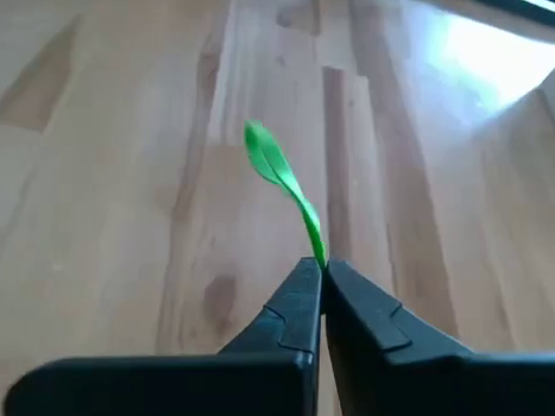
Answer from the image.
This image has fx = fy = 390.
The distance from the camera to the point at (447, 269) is 26.4 cm.
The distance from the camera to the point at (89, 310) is 19.1 cm.
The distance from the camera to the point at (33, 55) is 25.8 cm.
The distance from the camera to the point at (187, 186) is 24.1 cm.
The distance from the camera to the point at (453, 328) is 24.2 cm.
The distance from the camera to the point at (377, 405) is 6.0 cm.
